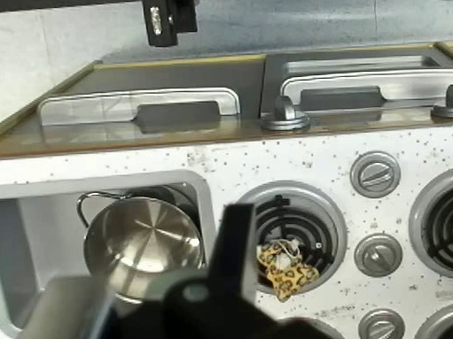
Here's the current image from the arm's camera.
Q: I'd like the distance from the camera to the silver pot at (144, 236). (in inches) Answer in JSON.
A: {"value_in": 28.3}
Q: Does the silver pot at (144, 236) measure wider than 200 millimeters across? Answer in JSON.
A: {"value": false}
